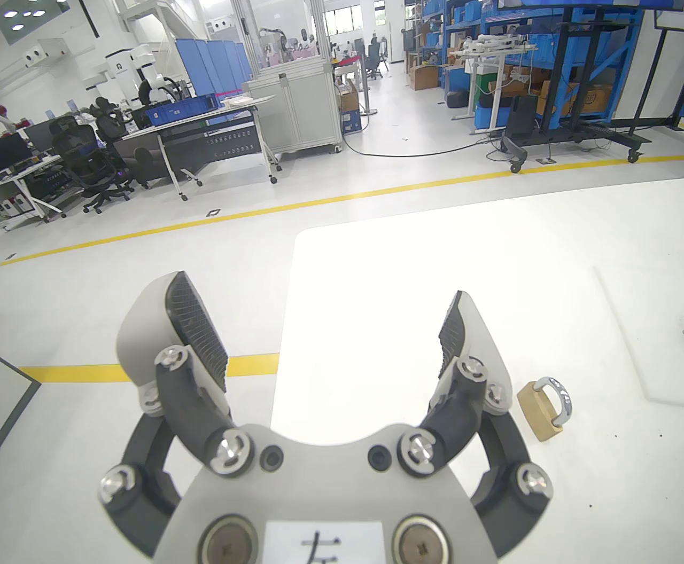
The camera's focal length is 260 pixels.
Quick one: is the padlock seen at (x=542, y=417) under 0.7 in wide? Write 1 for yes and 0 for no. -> 0
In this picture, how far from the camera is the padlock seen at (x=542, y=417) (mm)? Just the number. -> 214
